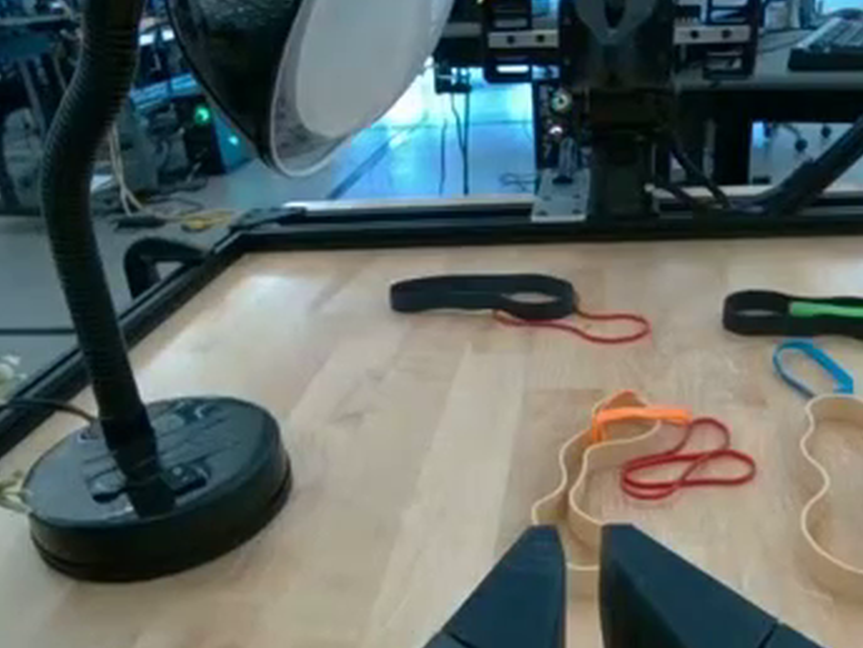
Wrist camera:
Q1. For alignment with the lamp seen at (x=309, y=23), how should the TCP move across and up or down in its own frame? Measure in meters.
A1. 0.069 m to the left and 0.082 m up

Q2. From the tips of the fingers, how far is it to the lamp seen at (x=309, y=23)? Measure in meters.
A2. 0.210 m

